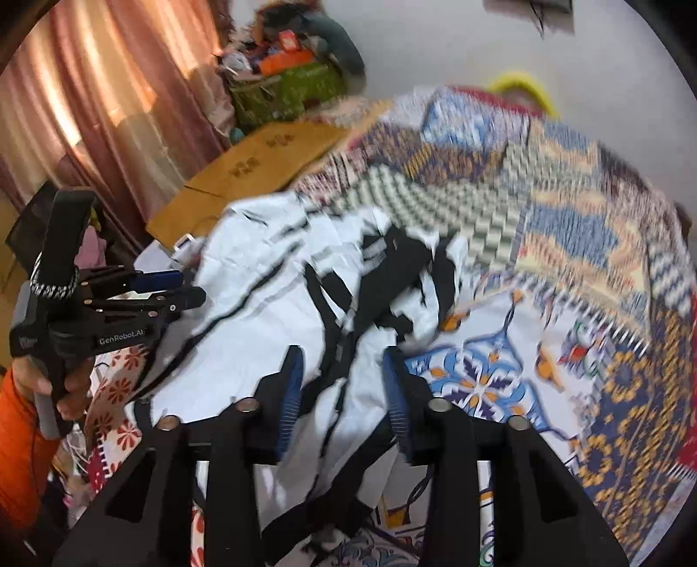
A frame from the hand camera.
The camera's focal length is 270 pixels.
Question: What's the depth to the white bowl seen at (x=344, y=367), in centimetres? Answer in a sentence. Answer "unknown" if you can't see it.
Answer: unknown

